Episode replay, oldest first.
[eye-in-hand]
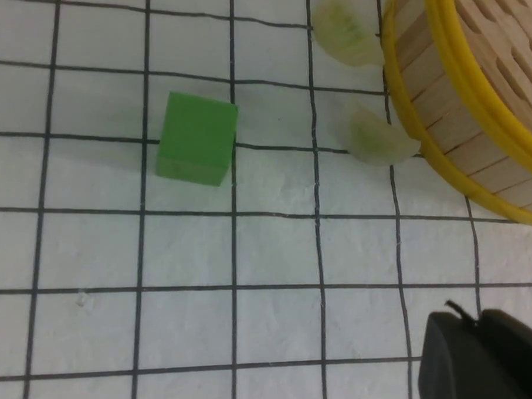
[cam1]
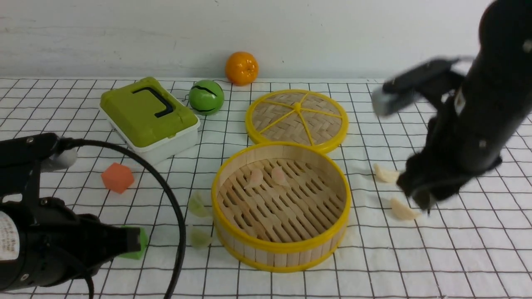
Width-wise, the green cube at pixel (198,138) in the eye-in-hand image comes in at 3.4 cm.
